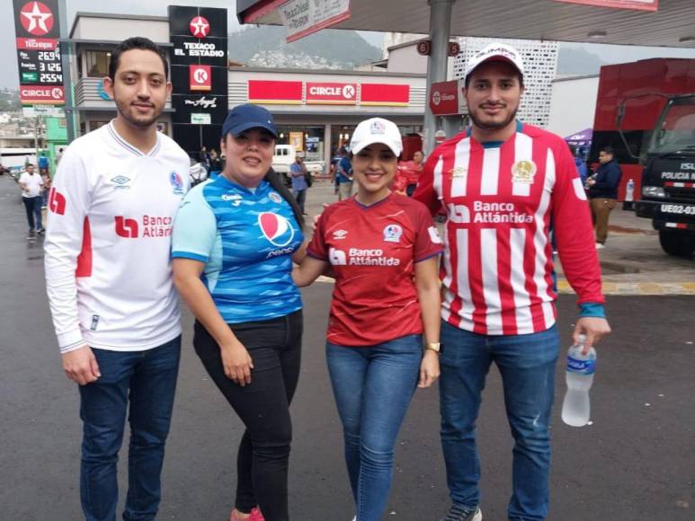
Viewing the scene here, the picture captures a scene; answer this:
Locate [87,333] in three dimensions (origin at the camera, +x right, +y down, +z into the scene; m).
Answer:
(-1.02, 0.29, 2.27)

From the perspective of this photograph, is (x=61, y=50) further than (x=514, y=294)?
Yes

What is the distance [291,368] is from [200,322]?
48cm

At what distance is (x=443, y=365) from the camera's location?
2656 millimetres

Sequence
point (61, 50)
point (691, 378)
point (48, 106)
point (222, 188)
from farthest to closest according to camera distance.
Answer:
point (48, 106) > point (61, 50) > point (691, 378) > point (222, 188)

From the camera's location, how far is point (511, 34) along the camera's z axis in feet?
40.6

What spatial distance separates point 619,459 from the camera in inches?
136

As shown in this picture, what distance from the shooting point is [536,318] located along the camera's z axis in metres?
2.49

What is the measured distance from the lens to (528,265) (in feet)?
8.13

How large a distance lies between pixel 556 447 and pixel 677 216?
24.3 ft

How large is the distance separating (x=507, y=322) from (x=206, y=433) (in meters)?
2.23

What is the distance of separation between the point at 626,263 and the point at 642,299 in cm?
263

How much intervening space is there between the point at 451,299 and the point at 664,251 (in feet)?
32.3

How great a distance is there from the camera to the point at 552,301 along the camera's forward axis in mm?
2561

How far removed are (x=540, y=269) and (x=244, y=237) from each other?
1.27m

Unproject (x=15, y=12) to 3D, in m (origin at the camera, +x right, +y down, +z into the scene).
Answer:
(-9.16, -6.86, 15.98)

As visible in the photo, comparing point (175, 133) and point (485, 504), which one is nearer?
point (485, 504)

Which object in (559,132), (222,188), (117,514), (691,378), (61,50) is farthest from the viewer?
(559,132)

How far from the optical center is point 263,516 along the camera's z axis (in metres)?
2.51

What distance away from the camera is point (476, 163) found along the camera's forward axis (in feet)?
8.21

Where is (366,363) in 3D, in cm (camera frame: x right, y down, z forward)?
(8, 45, 252)

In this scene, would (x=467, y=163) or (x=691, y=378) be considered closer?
(x=467, y=163)

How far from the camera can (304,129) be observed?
33.7 metres
